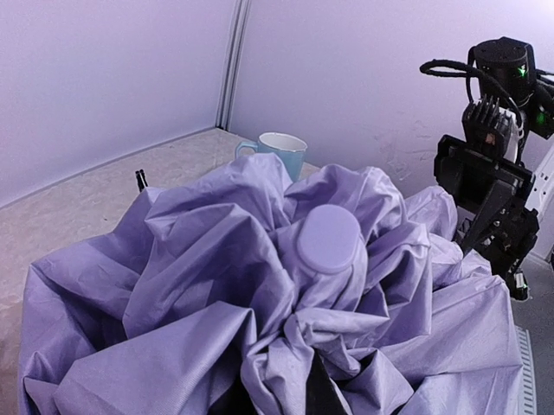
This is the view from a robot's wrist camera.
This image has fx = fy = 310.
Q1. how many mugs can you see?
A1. There is one mug.

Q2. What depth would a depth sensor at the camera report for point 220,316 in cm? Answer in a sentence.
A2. Point 220,316 sits about 8.0 cm away.

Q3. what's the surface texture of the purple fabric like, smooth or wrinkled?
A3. It's heavily wrinkled, with lots of folds and creases.

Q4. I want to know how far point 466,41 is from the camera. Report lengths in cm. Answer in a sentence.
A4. It's 51.5 cm away.

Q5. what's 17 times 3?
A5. 51

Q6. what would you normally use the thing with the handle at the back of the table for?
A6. It's a mug, normally used for drinking things like coffee or tea.

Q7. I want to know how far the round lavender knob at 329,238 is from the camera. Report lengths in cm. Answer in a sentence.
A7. The depth is 9.3 cm.

